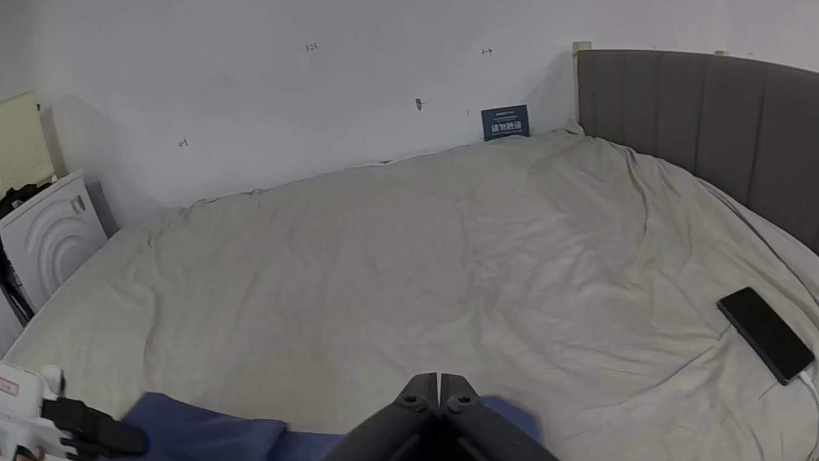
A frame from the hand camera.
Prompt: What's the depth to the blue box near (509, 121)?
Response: approx. 124.3 centimetres

